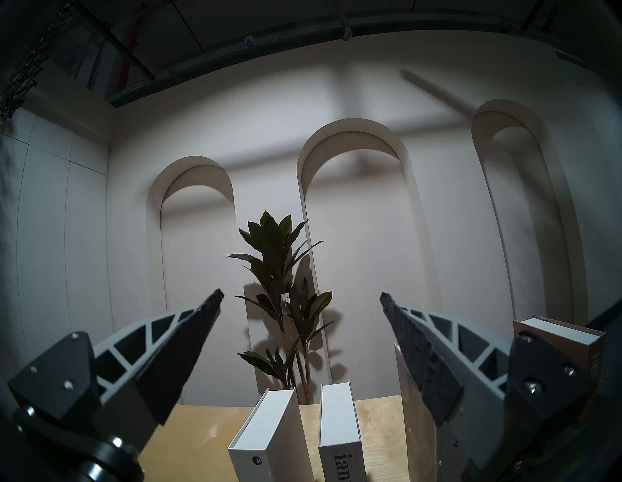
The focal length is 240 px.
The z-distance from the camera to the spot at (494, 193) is 1.63 m.
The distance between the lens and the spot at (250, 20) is 2.91 m.
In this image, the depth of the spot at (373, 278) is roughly 1.70 m.
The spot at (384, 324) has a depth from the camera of 1.65 m.
